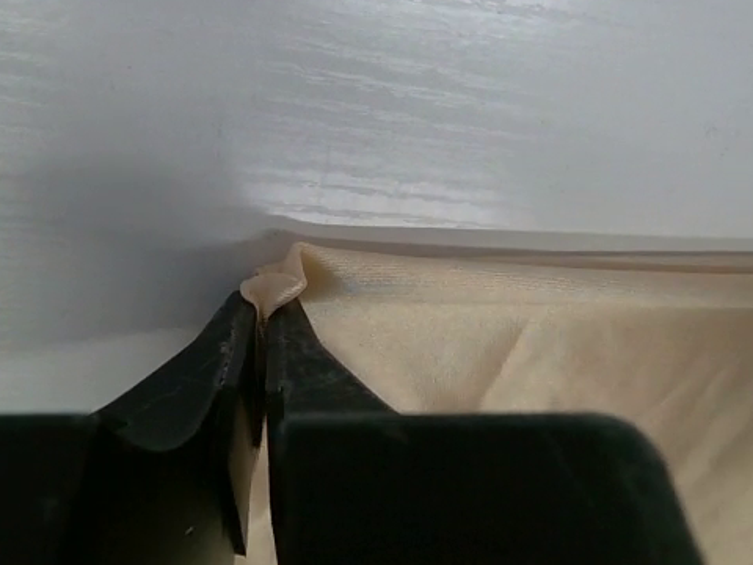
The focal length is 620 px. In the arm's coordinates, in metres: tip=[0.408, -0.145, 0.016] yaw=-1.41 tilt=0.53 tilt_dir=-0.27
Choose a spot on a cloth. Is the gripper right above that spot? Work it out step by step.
Cloth: at (669, 344)
Spot straight below the gripper: (262, 298)
Gap right in the image ~ 0.124 m
Gap up in the image ~ -0.031 m
Image right, in the arm's axes = (cos(yaw), sin(yaw)) = (cos(-1.41), sin(-1.41)) = (0.160, -0.987)
Image up, in the arm's axes = (-sin(yaw), cos(yaw)) = (0.987, 0.160)
Move = gap right * image right + gap up * image up = 0.124 * (0.160, -0.987) + (-0.031) * (0.987, 0.160) = (-0.011, -0.127) m
Goal = tip + move = (0.408, -0.145) + (-0.011, -0.127) = (0.397, -0.272) m
Distance to move = sqrt((-0.011)**2 + (-0.127)**2) = 0.127 m
Lined up (within 0.02 m)? 0.127 >= 0.02, so no
